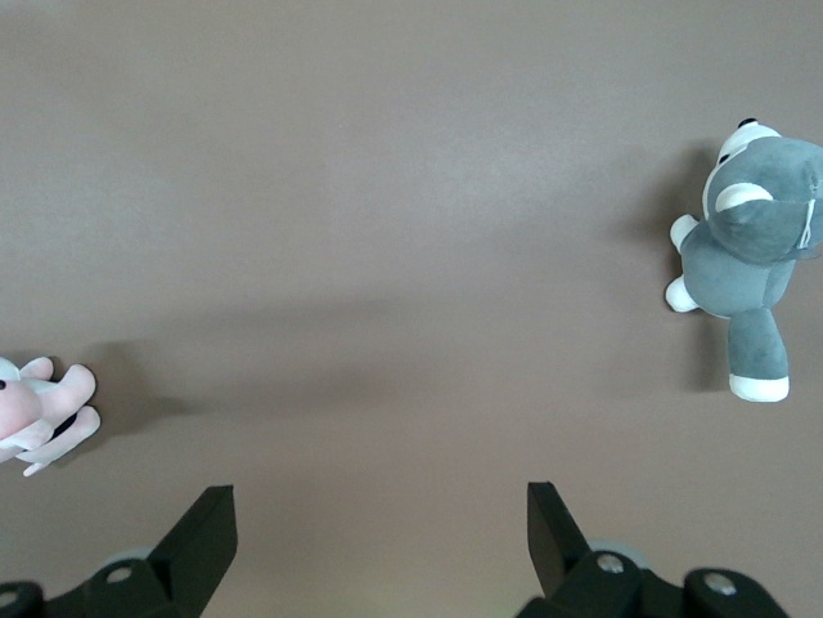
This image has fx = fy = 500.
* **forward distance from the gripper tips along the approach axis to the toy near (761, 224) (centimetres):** 28.0
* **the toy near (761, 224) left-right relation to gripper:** right
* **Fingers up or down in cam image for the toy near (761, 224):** up
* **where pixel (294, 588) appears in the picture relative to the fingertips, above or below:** below
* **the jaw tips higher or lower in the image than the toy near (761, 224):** lower
